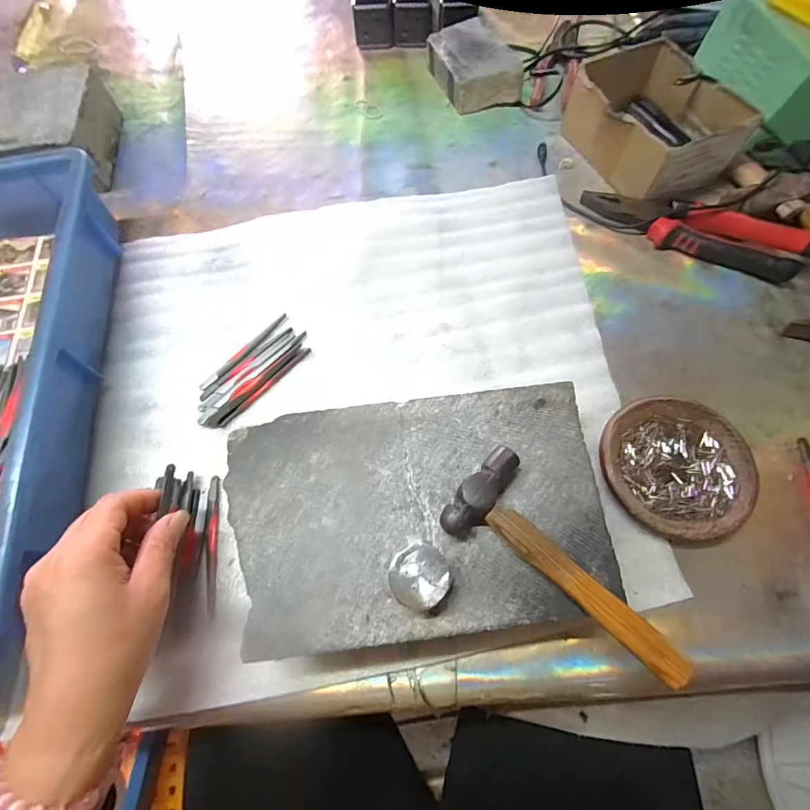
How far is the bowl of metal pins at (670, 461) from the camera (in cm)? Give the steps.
Opposite edges: (601, 470), (758, 471)
Real span across the line of sight ≈ 12.4 cm
Span in pixels = sqrt((758 - 601)^2 + (471 - 470)^2) = 157 px
Focal length ≈ 410 px
Depth = focal length * real span / span in pixels = 410 * 12.4 / 157 = 32.4 cm
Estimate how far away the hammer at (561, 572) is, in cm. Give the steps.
Opposite edges: (467, 476), (680, 689)
Real span across the line of sight ≈ 17.6 cm
Span in pixels = sqrt((680 - 467)^2 + (689 - 476)^2) = 301 px
Depth = focal length * real span / span in pixels = 410 * 17.6 / 301 = 24.0 cm
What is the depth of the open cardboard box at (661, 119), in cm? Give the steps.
Opposite edges: (580, 65), (719, 176)
Real span across the line of sight ≈ 19.9 cm
Span in pixels = sqrt((719 - 580)^2 + (176 - 65)^2) = 178 px
Depth = focal length * real span / span in pixels = 410 * 19.9 / 178 = 45.8 cm
